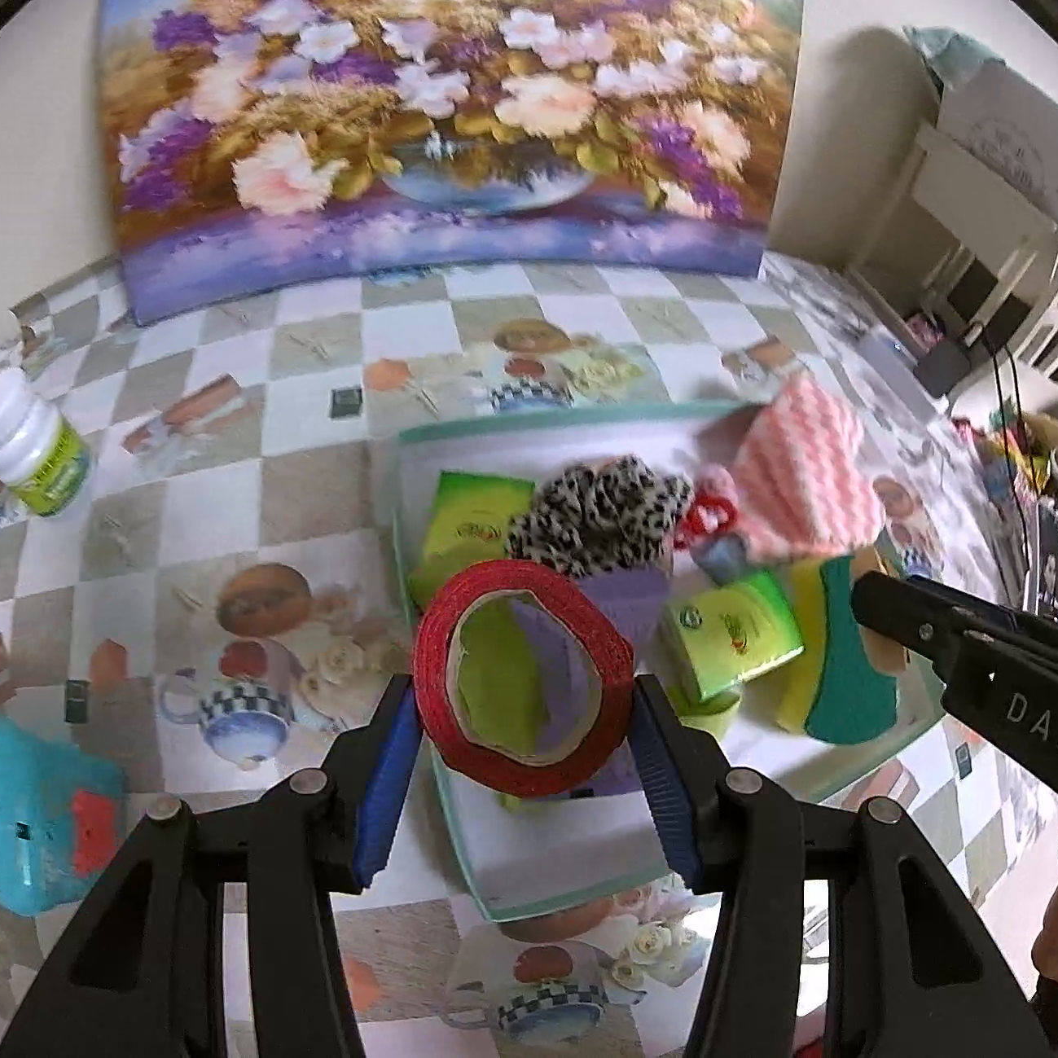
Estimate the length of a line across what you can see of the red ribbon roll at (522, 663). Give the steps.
Real size: about 5.6 cm
Endpoints: (510, 794), (533, 563)
Size in pixels = sqrt((533 - 510)^2 + (794 - 563)^2) = 232 px
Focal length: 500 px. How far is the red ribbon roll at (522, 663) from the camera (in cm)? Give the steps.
Distance from the camera = focal length * real size / size in pixels = 500 * 5.6 / 232 = 12.1 cm
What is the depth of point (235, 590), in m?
0.227
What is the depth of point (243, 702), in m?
0.204
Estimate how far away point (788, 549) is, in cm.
24.0
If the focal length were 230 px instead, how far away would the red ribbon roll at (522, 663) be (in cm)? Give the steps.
Distance from the camera = focal length * real size / size in pixels = 230 * 5.6 / 232 = 5.6 cm
